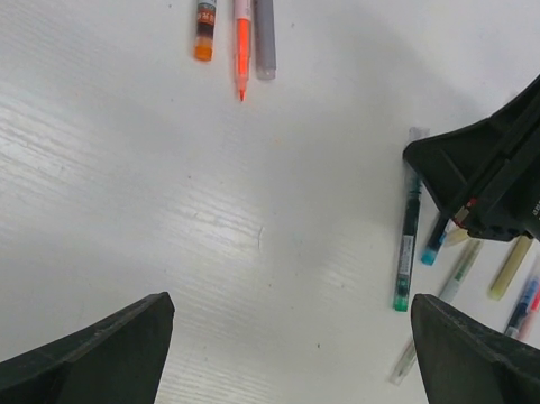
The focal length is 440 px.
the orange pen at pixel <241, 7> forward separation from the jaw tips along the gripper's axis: 187 mm
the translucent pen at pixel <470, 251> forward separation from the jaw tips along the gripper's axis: 160 mm
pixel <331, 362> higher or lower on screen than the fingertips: lower
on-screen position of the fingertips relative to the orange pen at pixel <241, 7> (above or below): below
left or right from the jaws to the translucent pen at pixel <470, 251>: right
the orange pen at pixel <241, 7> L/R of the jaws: left
